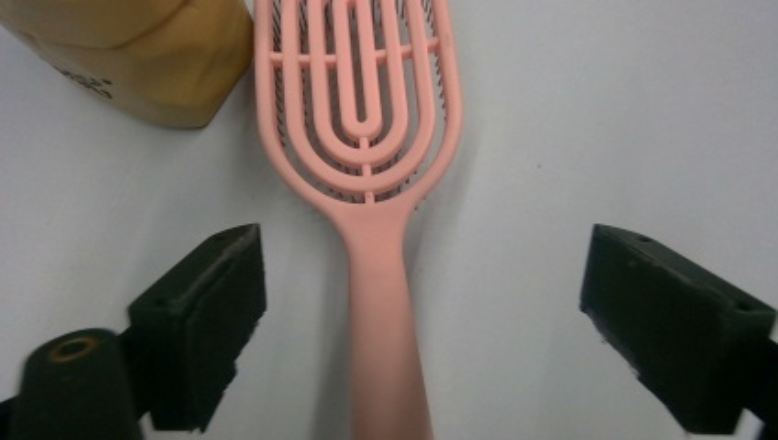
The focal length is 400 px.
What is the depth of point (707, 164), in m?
0.191
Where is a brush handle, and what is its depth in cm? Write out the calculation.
Location: (389, 411)
Opposite edges: (351, 332), (413, 329)
Span in the image = √((413 − 351)² + (332 − 329)²) = 62 px
Real span ≈ 2.1 cm
Distance from the camera = focal length × real span / span in the image = 400 × 2.1 / 62 = 13.5 cm
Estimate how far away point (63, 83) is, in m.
0.172
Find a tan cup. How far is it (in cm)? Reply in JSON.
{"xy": [155, 54], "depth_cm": 12.3}
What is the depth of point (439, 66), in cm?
15.1
